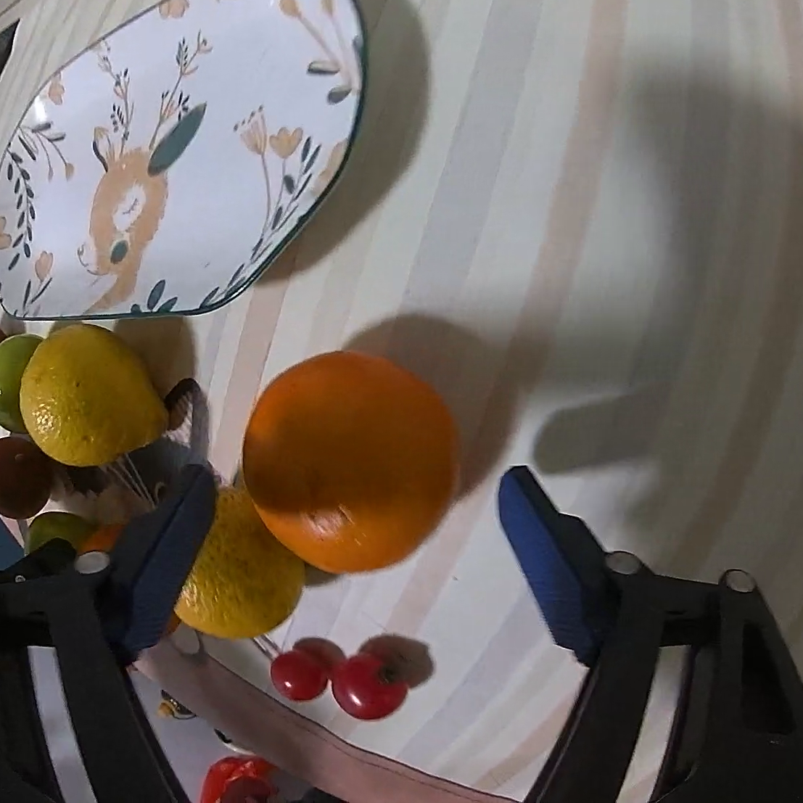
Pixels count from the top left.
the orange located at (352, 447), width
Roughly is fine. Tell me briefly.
Approximately 6 cm.
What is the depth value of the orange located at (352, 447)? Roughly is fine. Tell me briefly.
I'd say 11 cm.
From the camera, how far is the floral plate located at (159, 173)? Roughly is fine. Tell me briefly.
I'd estimate 18 cm.
